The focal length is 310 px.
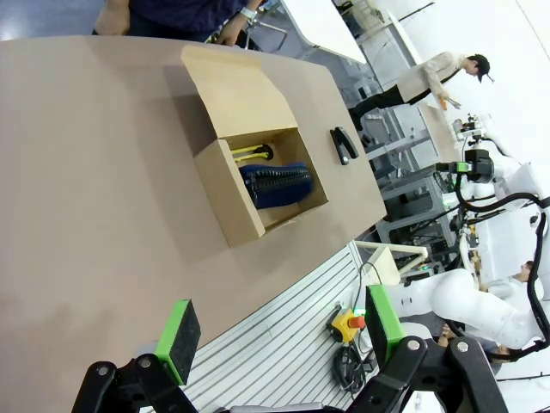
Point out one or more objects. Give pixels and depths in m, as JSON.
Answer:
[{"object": "navy pouch", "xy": [277, 182], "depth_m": 0.566}, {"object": "box", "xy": [230, 192], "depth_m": 0.522}, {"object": "stapler", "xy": [342, 142], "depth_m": 0.945}, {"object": "yellow-and-black knife", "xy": [250, 154], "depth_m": 0.665}, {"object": "table", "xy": [104, 172], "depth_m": 0.432}]

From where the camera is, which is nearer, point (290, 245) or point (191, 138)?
point (191, 138)

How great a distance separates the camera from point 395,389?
0.081m

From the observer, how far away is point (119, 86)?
479mm

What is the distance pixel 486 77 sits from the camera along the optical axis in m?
2.755

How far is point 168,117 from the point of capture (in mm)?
541

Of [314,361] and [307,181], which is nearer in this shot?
[307,181]

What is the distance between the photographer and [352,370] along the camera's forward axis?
2.912ft

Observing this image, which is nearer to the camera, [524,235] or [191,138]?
[191,138]

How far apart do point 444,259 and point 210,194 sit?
106.98 inches

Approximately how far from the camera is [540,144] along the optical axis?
250.3 centimetres

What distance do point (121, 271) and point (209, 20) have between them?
0.625m

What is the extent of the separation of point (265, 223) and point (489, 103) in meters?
3.491

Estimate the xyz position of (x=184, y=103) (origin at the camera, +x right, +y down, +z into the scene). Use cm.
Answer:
(-18.2, -21.3, 57.7)

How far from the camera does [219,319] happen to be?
51.0cm

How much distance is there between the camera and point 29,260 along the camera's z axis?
1.047 ft

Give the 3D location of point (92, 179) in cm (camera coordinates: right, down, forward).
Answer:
(-27.8, -4.8, 41.4)

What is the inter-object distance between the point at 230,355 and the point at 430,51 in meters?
3.873
